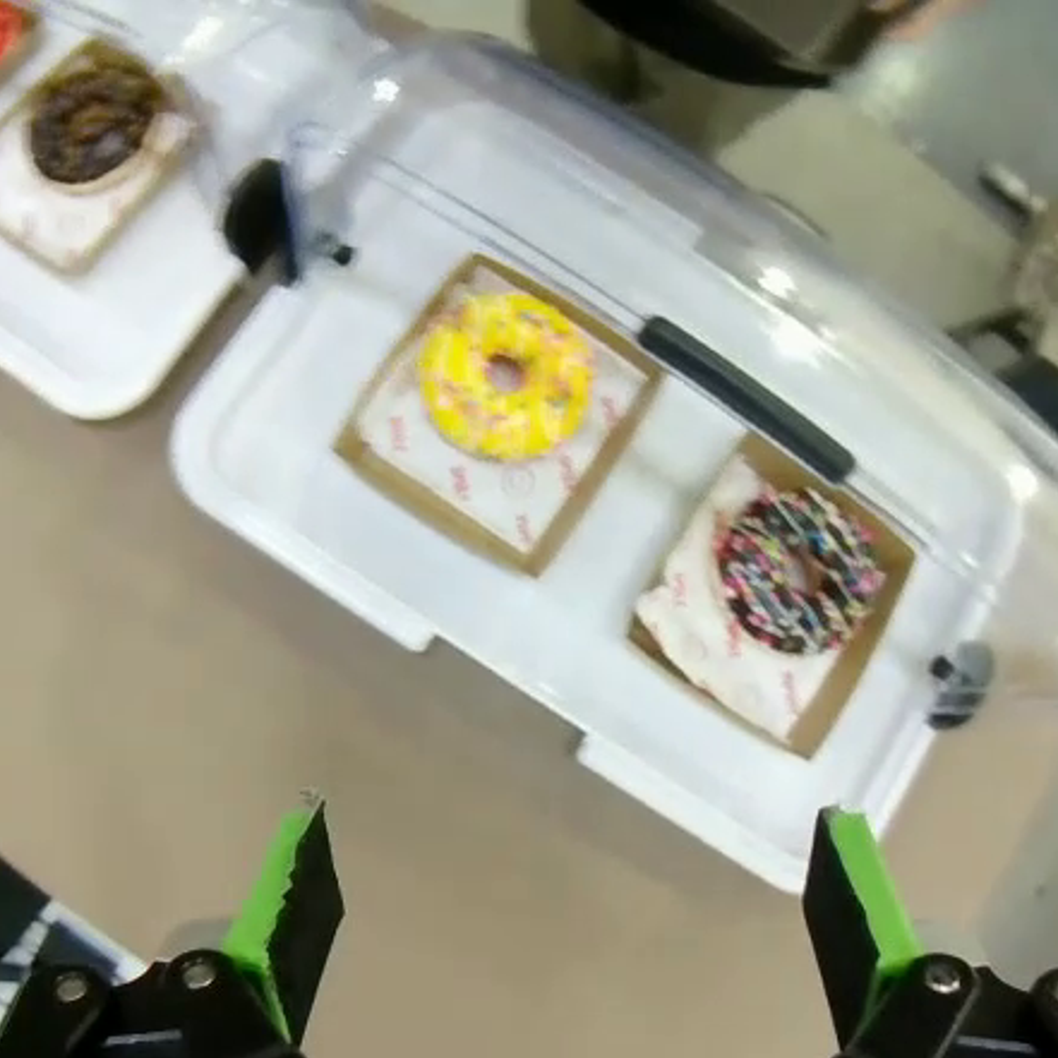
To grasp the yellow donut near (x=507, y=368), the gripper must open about 92mm.
